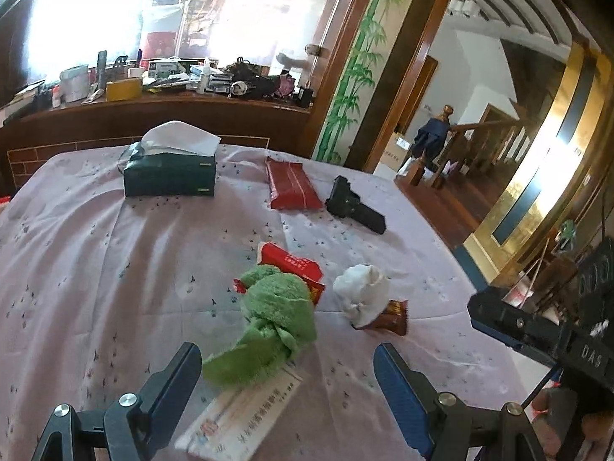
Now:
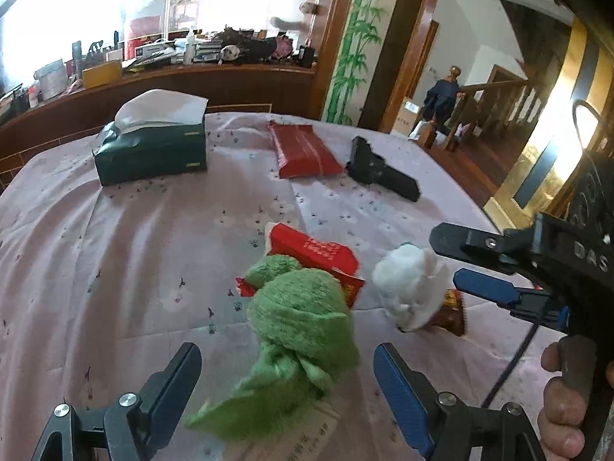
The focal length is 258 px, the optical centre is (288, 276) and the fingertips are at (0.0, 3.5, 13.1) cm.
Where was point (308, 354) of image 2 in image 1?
[282, 324]
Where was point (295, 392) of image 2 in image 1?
[272, 349]
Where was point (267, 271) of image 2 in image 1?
[257, 275]
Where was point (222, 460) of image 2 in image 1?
[215, 403]
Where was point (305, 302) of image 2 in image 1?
[282, 291]
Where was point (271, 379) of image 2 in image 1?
[257, 337]
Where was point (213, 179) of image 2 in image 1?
[218, 203]
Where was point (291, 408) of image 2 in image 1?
[268, 361]
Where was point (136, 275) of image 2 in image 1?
[157, 270]
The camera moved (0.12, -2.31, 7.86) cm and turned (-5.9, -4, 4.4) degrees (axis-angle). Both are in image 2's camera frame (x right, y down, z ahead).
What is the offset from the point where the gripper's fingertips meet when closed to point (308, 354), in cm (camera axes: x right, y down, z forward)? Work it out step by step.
Same point in image 1: (282, 324)
Lens distortion: small
With the camera's turn undone = (282, 324) rotated by (5.9, 4, -4.4) degrees = (303, 297)
Parallax in y = 297 − 354 = -57 px
Pixels from centre = 297 − 276 = 21 px
Depth = (focal length × move down − pixels from centre × move ahead) ÷ parallax = (258 × (-2.31) − 21 × 7.86) ÷ (-57) = (-595.98 − 165.06) ÷ (-57) = -761.04 ÷ (-57) = 13.4 cm
Right of the camera ≈ 1.1 cm
Down from the camera ≈ 4.2 cm
From the fingertips = (right, down, depth) − fingertips = (1.1, 4.2, 13.4) − (0.0, 3.5, 13.1) = (1.1, 0.7, 0.3) cm
Between the fingers? yes
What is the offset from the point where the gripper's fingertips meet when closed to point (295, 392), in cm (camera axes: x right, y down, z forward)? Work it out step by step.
Same point in image 1: (272, 349)
Lens distortion: small
With the camera's turn undone = (272, 349) rotated by (5.9, 4, -4.4) degrees = (295, 321)
Parallax in y = 321 − 392 = -71 px
Pixels from centre = 321 − 276 = 45 px
Depth = (focal length × move down − pixels from centre × move ahead) ÷ parallax = (258 × (-2.31) − 45 × 7.86) ÷ (-71) = (-595.98 − 353.7) ÷ (-71) = -949.68 ÷ (-71) = 13.4 cm
Right of the camera ≈ 0.4 cm
Down from the camera ≈ 6.5 cm
From the fingertips = (right, down, depth) − fingertips = (0.4, 6.5, 13.4) − (0.0, 3.5, 13.1) = (0.4, 3.0, 0.3) cm
Between the fingers? no
